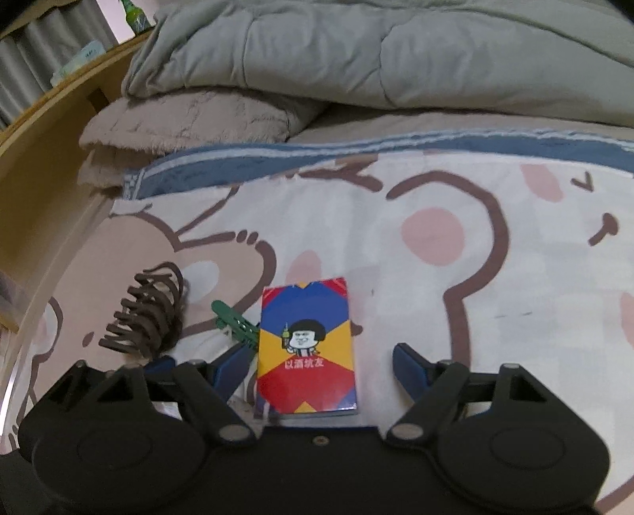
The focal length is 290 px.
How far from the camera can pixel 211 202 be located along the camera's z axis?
315 mm

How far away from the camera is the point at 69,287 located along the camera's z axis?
0.965 ft

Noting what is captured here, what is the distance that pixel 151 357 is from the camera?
0.218m

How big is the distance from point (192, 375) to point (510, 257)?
187mm

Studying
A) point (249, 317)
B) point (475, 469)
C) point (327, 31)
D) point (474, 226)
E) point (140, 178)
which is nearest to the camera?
point (475, 469)

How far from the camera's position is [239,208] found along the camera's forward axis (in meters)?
0.291

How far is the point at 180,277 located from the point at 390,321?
182 millimetres

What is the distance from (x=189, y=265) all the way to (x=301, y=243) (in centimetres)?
12.4

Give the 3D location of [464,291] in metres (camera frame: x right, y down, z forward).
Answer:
(0.088, 0.011, 0.169)

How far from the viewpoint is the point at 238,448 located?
5.1 centimetres

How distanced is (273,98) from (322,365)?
0.389 m

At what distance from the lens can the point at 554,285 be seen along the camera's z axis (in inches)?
5.68

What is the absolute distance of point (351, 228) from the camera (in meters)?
0.225

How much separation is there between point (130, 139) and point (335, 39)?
1.108ft

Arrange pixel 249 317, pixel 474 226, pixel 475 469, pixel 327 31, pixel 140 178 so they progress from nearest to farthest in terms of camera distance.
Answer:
pixel 475 469, pixel 474 226, pixel 249 317, pixel 327 31, pixel 140 178

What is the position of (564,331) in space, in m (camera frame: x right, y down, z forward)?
(0.144, 0.034, 0.129)

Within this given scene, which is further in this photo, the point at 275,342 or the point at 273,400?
the point at 275,342

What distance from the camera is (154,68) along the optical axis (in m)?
0.293

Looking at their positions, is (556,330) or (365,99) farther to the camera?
(365,99)

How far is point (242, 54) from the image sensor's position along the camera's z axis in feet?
0.997

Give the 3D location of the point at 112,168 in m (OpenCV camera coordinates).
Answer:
(-0.415, -0.209, 0.444)

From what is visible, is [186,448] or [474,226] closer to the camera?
[186,448]

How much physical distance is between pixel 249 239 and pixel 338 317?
0.125 metres
